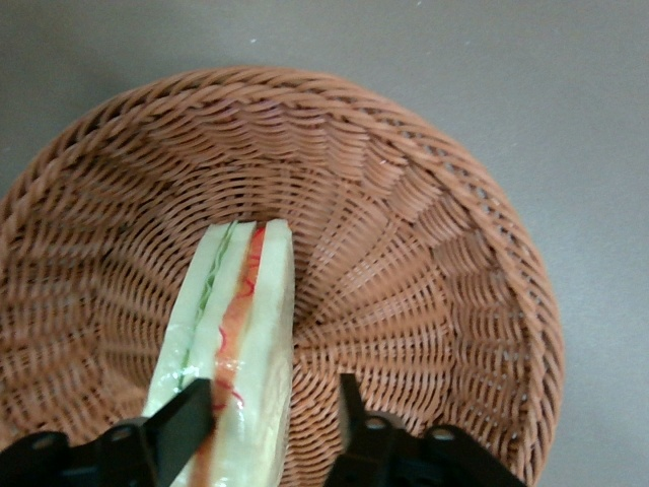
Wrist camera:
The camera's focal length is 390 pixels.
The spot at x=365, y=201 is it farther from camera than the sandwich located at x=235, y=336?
Yes.
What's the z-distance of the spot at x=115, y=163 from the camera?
19.4 centimetres.
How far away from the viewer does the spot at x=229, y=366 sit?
15.0 centimetres.
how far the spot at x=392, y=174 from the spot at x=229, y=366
11.2 centimetres.
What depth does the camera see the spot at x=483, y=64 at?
20.8 centimetres.
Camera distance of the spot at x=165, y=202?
22.2 centimetres.
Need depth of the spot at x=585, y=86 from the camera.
20.7 centimetres.
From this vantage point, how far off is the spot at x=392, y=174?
18.7 centimetres.
